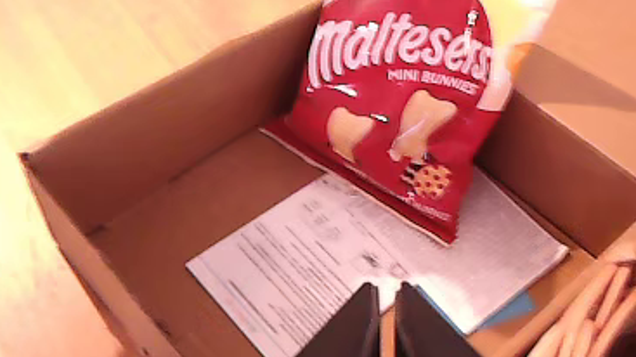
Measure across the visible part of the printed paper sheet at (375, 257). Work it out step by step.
Physical size ≈ 17.1 cm
Edges: (207, 291), (537, 225)
Size in pixels = √((537 − 207)² + (291 − 225)²) = 337 px
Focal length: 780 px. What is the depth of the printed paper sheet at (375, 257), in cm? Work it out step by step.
Distance = focal length × physical size / size in pixels = 780 × 17.1 / 337 = 39.6 cm
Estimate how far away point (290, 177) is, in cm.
41.7
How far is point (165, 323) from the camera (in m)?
0.359
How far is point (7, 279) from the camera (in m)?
0.369
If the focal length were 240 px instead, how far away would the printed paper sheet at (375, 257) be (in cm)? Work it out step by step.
Distance = focal length × physical size / size in pixels = 240 × 17.1 / 337 = 12.2 cm
